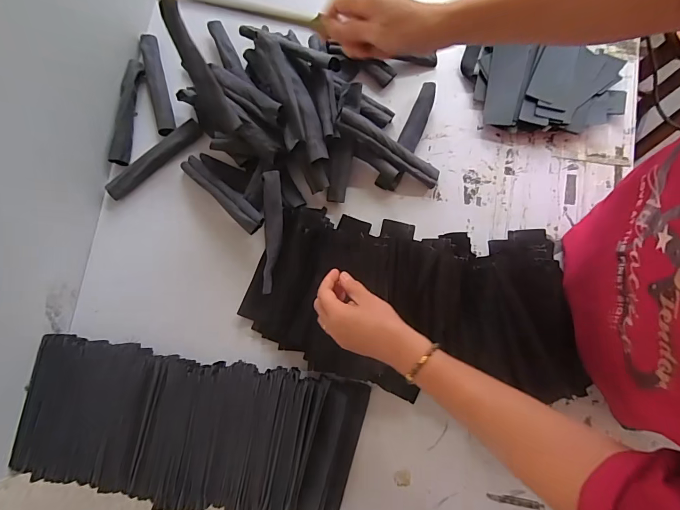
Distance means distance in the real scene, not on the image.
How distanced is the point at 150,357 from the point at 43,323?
189mm

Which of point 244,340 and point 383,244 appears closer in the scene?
point 383,244

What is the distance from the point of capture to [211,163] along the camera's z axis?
63.0cm

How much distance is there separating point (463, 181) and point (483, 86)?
6.78 inches

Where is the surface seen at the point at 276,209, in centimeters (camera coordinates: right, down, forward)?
(-9.6, -6.9, 56.4)

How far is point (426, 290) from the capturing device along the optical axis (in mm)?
512

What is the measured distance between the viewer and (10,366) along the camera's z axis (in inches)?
21.43

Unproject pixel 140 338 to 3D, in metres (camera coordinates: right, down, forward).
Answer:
(-0.328, 0.138, 0.608)

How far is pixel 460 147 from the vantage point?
62.4 cm

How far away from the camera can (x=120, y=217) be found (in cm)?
63.9

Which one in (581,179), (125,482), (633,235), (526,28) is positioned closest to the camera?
(633,235)

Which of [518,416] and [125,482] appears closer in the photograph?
[518,416]

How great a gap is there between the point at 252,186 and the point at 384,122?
245 mm

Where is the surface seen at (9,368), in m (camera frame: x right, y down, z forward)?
(-0.486, 0.167, 0.543)

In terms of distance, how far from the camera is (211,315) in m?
0.619

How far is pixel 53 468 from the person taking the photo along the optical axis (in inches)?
20.93

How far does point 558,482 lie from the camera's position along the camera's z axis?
0.304 metres

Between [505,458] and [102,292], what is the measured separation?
2.076ft

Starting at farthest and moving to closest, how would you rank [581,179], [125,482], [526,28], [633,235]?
[581,179]
[125,482]
[526,28]
[633,235]

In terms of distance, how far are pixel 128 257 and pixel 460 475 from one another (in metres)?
0.637

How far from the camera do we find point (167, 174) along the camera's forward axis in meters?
0.638

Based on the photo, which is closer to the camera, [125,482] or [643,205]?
[643,205]

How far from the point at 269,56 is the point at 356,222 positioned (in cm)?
28.3
